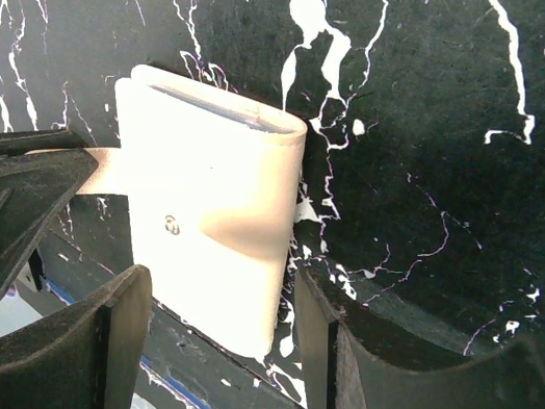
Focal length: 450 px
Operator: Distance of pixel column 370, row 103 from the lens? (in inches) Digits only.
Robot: 5.1
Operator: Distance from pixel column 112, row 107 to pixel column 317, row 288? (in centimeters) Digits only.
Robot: 13.2
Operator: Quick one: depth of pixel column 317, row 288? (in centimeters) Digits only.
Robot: 11.6
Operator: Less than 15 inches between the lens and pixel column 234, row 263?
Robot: Yes.
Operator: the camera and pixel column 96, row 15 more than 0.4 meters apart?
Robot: No.
